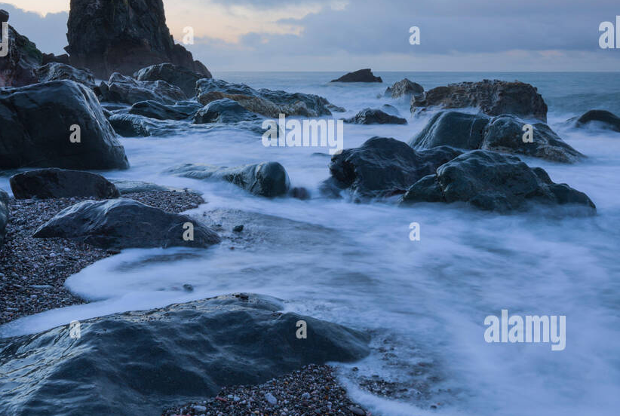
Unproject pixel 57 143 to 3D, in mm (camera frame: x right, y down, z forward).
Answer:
(-3763, -965, 8341)

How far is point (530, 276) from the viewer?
549 centimetres

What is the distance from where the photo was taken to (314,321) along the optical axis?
3531 millimetres

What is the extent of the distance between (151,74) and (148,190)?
27530 mm

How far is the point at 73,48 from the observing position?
51.7 m

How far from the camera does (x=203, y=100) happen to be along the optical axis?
2142 cm

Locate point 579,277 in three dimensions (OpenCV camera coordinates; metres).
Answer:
(2.53, 0.65, 5.41)

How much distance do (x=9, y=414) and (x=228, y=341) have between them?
3.78 feet

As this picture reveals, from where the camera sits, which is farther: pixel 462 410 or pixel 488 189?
pixel 488 189

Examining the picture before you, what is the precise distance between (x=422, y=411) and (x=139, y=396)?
1383mm

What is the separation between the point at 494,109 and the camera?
17.6 meters

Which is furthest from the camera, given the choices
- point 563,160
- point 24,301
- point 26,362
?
point 563,160

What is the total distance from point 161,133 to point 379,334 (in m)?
10.9

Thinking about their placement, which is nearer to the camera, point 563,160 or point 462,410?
point 462,410

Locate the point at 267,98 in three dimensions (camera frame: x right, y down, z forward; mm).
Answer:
(-1721, -4437, 22555)

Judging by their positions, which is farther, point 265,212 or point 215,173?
point 215,173

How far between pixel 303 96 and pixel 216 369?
21851 millimetres

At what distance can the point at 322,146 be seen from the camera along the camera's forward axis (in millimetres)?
13482

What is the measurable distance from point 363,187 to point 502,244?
7.89 ft

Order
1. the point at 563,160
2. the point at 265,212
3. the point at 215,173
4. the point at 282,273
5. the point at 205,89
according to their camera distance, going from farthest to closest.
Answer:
the point at 205,89 > the point at 563,160 > the point at 215,173 > the point at 265,212 > the point at 282,273

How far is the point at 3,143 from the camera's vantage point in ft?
26.6

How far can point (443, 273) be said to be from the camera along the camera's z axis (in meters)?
5.46

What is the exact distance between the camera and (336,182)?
28.4 feet
